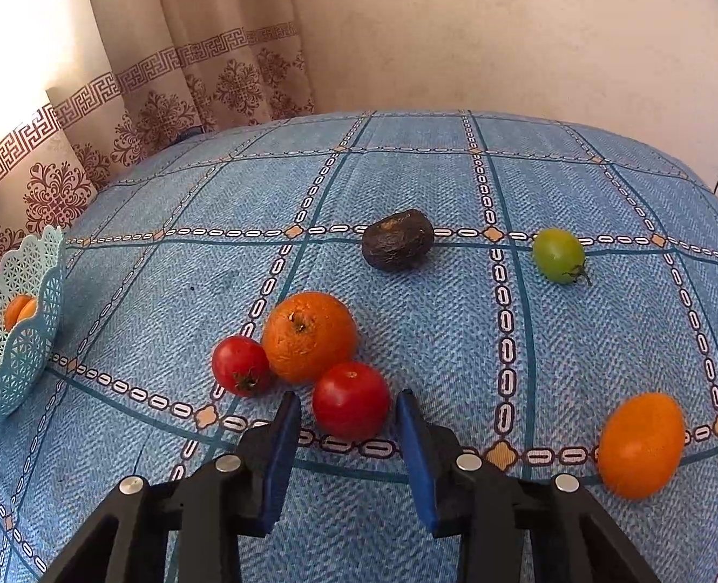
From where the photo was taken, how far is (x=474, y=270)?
170mm

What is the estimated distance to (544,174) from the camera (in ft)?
0.752

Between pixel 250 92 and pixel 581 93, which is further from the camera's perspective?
pixel 581 93

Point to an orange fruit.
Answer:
[642, 445]

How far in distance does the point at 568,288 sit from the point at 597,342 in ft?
0.116

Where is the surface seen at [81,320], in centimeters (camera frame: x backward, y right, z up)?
(-18.5, -20.8, -1.8)

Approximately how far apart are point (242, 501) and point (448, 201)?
20.4cm

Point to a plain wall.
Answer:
(514, 40)

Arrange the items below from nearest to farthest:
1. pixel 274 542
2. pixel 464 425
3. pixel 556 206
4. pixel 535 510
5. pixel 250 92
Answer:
pixel 535 510
pixel 274 542
pixel 464 425
pixel 556 206
pixel 250 92

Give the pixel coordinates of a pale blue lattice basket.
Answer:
(22,353)

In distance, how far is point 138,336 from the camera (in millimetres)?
165

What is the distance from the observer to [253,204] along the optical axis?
0.245 meters

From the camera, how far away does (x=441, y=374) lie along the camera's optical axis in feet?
0.429

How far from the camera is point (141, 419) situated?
0.130 m

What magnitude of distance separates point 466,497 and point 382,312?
103mm

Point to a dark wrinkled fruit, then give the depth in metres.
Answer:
(398, 240), 0.161 metres

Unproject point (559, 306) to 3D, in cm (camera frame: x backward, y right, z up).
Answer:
(-14.6, 10.0, -0.6)

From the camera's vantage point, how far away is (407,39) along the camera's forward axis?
2.447ft

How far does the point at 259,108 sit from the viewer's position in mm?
648

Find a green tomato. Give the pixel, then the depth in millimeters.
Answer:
[558, 255], 144 millimeters

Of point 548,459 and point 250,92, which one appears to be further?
point 250,92

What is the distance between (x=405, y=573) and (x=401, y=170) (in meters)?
0.253
